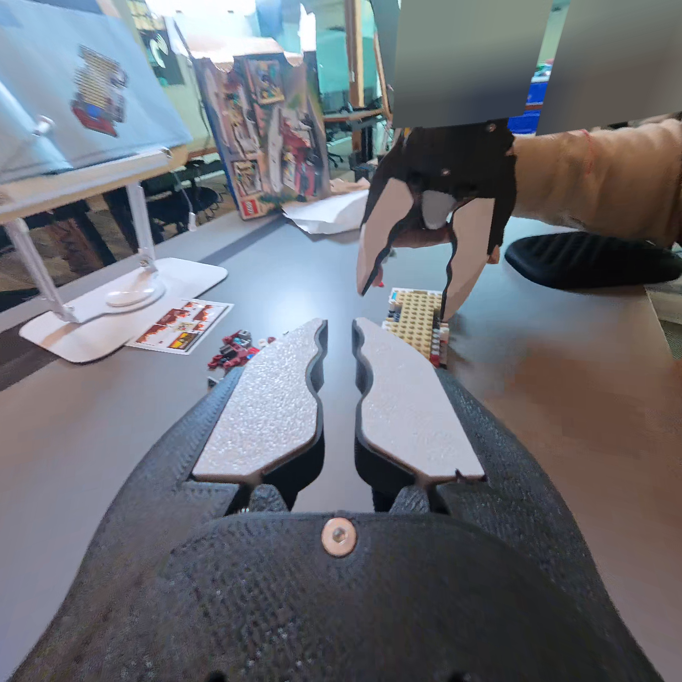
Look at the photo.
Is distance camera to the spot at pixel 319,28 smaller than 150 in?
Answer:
no
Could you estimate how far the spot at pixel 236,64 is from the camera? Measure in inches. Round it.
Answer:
Close to 19 in.
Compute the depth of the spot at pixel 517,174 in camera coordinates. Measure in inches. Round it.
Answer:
About 11 in from the camera.
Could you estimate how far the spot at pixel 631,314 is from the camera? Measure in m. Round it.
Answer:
Depth: 0.30 m.
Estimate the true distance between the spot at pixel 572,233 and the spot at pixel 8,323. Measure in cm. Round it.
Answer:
It comes to 80 cm.
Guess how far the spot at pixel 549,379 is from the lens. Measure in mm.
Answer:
It's 246 mm away.
